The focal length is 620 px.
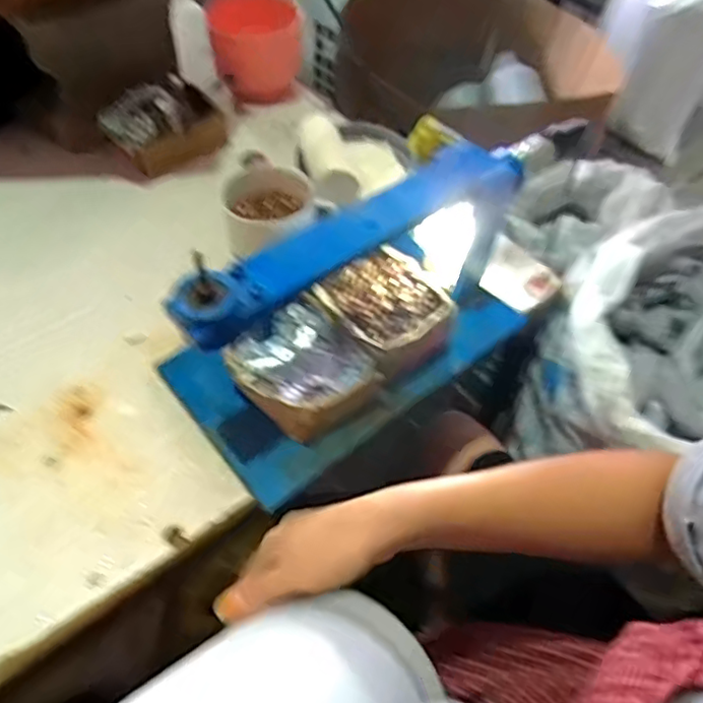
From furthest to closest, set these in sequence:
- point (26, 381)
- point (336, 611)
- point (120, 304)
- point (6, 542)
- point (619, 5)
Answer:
point (619, 5) > point (120, 304) > point (26, 381) > point (6, 542) > point (336, 611)

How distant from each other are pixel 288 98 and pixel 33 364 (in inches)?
24.94

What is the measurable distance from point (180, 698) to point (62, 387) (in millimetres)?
415

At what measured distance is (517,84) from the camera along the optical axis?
1617mm

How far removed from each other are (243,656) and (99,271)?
526mm

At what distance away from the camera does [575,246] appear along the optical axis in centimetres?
100.2

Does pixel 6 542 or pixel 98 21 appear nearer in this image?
pixel 6 542

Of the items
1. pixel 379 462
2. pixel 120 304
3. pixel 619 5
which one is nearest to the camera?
pixel 120 304

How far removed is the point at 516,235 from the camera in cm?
100.7

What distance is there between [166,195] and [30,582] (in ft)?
1.620

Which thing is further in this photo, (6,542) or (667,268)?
(667,268)

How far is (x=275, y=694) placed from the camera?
0.327m

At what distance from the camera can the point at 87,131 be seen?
85.5cm

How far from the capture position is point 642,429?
0.612 metres

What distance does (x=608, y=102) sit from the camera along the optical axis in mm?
1315

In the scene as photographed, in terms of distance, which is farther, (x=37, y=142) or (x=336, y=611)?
(x=37, y=142)

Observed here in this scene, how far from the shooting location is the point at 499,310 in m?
0.709

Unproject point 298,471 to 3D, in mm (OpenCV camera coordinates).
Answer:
(-48, 108, 569)

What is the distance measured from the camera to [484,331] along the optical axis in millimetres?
683

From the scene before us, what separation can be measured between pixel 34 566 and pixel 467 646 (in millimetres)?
402

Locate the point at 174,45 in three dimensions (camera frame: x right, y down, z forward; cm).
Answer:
(-25.3, -43.7, 85.3)

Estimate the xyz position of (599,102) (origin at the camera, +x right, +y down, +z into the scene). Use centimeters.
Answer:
(53.7, -54.0, 129.9)

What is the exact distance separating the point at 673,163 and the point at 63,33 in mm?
1913
